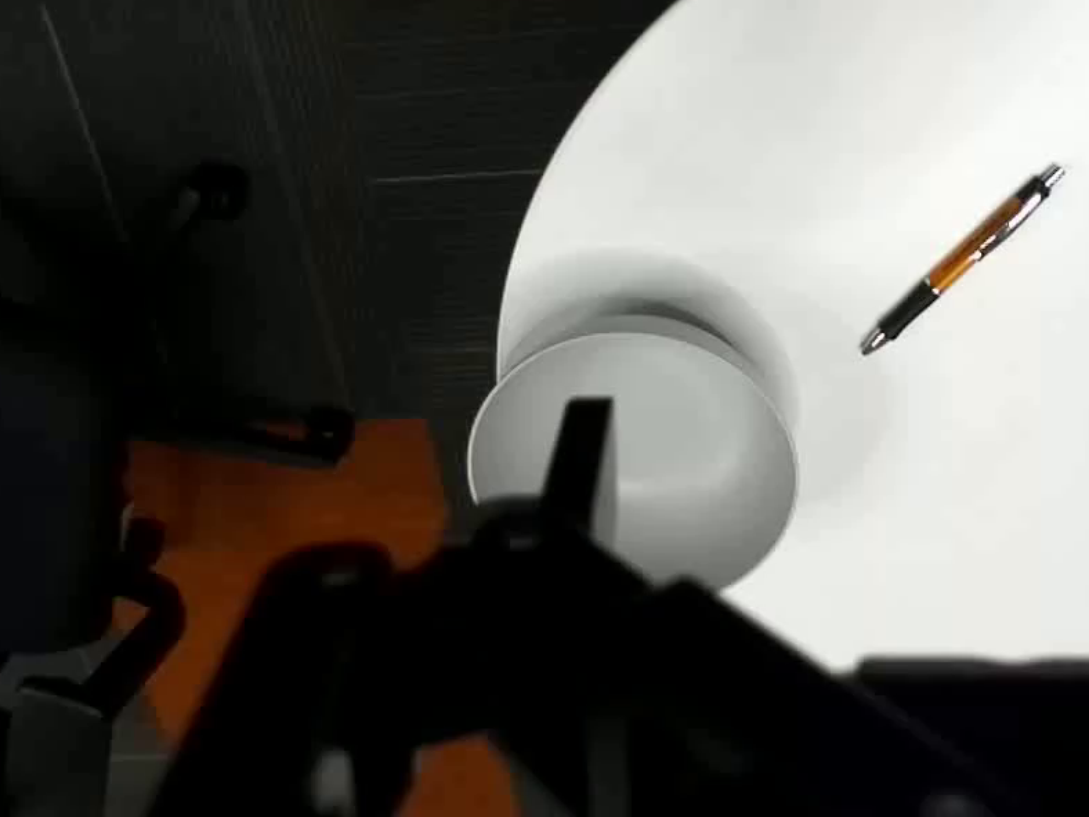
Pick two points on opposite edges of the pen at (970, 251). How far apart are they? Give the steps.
Actual size ≈ 14.0 cm
Edges: (861, 350), (1063, 167)
Size in the image = sqrt((1063 - 861)^2 + (350 - 167)^2) = 273 px
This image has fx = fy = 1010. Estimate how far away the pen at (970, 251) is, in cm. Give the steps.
Depth = focal length * actual size / size in the image = 1010 * 14.0 / 273 = 51.8 cm
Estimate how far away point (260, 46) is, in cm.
122.1
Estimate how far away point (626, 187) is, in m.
0.524
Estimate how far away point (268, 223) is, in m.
1.322
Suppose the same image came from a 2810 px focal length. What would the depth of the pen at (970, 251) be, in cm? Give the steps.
Depth = focal length * actual size / size in the image = 2810 * 14.0 / 273 = 144.1 cm
